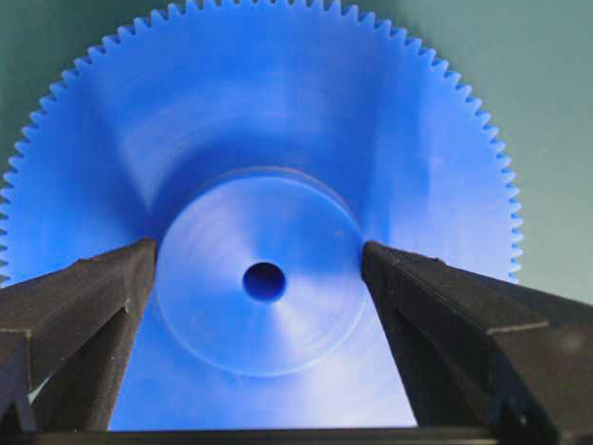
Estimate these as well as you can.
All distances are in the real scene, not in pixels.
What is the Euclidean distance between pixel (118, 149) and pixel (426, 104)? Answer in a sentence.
distance from pixel (118, 149) to pixel (426, 104) is roughly 3.7 in
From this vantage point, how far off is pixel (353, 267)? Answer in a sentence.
Looking through the camera, pixel (353, 267) is about 7.4 in away.
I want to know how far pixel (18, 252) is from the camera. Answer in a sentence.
The camera is separated from pixel (18, 252) by 7.4 in.
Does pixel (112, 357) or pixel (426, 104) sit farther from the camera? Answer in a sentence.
Between pixel (112, 357) and pixel (426, 104), the object deeper in the scene is pixel (426, 104).
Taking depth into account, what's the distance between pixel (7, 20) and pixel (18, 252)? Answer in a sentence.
In the real scene, pixel (7, 20) and pixel (18, 252) are separated by 2.8 in, point to point.
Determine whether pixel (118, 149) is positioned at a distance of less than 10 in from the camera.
yes
